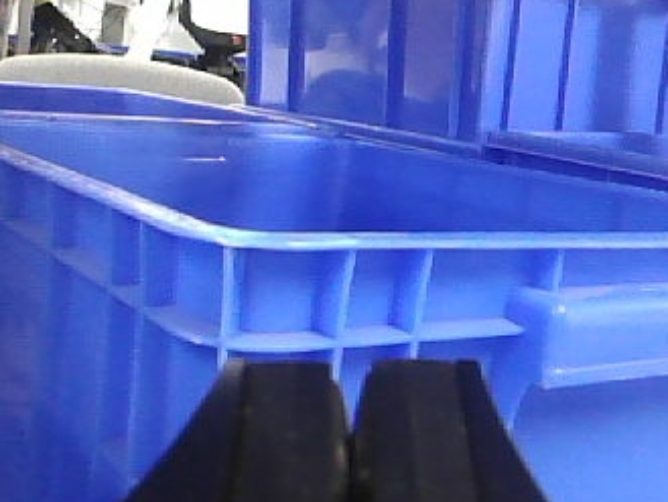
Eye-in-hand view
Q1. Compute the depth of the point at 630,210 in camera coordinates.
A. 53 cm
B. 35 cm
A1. A. 53 cm

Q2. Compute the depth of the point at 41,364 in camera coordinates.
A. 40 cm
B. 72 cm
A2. A. 40 cm

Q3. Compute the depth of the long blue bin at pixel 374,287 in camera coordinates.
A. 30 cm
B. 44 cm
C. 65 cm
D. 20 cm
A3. A. 30 cm

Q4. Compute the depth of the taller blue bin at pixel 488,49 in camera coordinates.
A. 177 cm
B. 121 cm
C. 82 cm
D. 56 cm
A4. C. 82 cm

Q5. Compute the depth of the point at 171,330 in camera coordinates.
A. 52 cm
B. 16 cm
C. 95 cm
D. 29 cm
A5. D. 29 cm

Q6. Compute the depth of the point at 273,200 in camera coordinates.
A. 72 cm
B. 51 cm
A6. A. 72 cm

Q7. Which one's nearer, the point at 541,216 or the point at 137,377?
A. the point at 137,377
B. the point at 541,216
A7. A. the point at 137,377

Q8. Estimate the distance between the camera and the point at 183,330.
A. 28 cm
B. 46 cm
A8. A. 28 cm

